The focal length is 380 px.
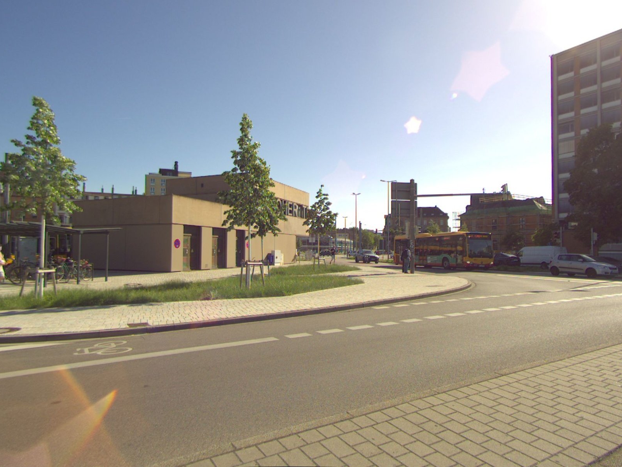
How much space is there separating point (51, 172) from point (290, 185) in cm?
2889

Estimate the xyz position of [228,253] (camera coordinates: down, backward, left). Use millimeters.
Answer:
(1419, -28544, 6256)

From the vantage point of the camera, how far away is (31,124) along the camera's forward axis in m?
10.9

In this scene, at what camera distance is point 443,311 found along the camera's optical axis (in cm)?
890

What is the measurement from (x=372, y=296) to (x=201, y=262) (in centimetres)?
1720

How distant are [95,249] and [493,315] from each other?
24.9 m

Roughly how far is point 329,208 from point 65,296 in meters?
18.2

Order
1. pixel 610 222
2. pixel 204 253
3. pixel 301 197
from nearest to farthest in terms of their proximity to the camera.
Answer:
pixel 204 253, pixel 301 197, pixel 610 222

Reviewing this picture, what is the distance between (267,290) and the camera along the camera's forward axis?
12.1 meters

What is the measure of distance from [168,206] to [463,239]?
21761 mm

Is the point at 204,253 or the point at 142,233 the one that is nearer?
the point at 142,233

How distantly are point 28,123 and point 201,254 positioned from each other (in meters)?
15.4

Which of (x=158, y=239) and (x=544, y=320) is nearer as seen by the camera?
(x=544, y=320)

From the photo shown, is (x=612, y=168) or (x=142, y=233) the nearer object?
(x=142, y=233)

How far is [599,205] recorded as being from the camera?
153 feet

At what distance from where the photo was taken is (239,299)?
10.7m

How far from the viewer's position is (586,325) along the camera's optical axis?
737 centimetres

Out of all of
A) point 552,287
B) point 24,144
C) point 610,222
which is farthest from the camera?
point 610,222

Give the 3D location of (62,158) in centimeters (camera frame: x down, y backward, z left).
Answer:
(-209, -1086, 728)

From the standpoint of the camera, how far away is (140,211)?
23.7 meters

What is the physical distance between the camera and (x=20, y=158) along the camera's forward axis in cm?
1072

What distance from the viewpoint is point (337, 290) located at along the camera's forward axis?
12.6m

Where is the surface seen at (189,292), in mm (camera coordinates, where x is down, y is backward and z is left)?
(1754, -11621, 3750)
